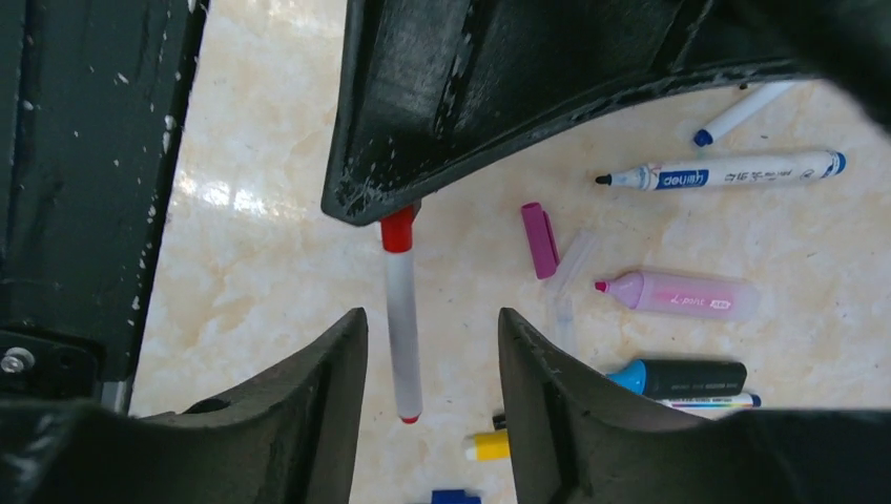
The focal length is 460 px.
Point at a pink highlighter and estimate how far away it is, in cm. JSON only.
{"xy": [650, 291], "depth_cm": 25.9}
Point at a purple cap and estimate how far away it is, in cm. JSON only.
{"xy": [536, 221], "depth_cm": 24.3}
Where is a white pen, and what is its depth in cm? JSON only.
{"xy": [744, 109], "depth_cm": 23.8}
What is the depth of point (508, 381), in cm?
12.6
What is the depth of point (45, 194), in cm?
21.9
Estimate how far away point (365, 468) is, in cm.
29.5
